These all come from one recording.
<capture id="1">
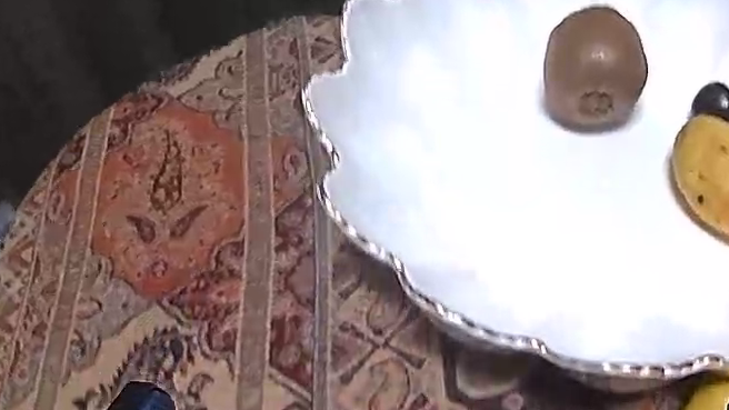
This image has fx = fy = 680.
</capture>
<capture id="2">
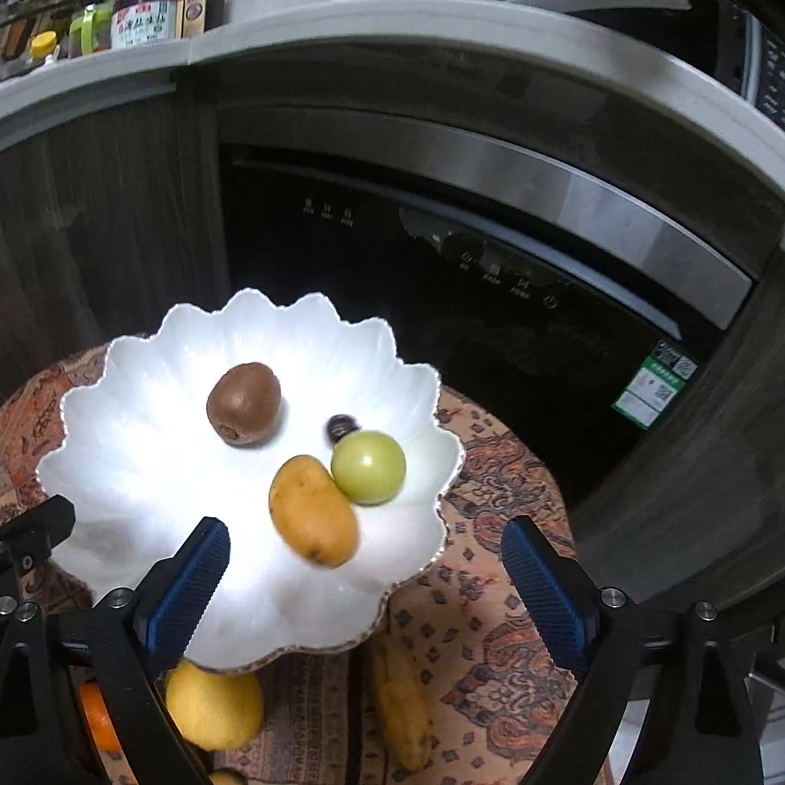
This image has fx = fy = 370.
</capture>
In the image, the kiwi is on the left.
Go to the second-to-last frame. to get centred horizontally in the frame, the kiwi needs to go left.
